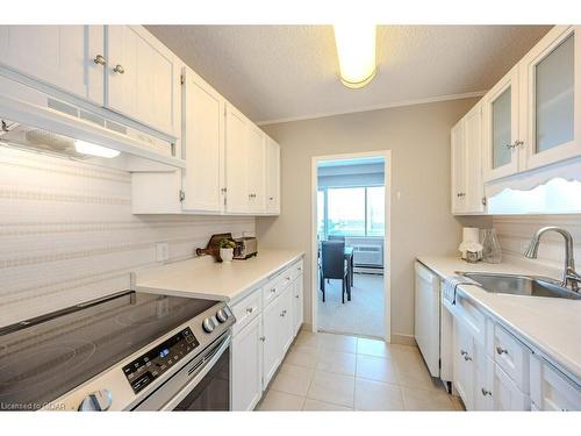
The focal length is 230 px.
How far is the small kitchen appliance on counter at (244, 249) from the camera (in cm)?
207.2
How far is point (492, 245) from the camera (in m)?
1.848
